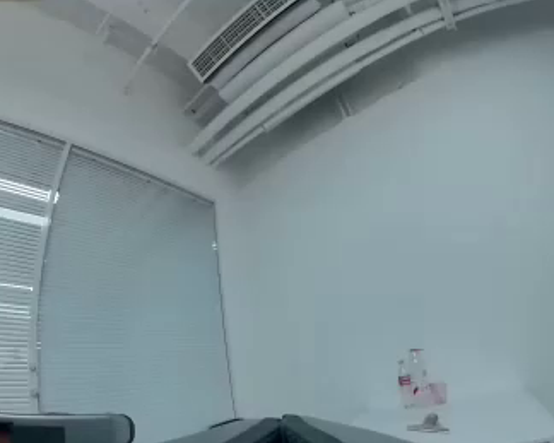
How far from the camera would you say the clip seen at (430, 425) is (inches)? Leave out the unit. 25.5
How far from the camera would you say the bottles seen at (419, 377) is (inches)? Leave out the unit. 39.8
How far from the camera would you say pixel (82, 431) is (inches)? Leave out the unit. 4.0
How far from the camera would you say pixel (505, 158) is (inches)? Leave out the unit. 45.1
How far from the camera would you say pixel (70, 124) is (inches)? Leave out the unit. 56.0
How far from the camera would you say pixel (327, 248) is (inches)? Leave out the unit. 64.6
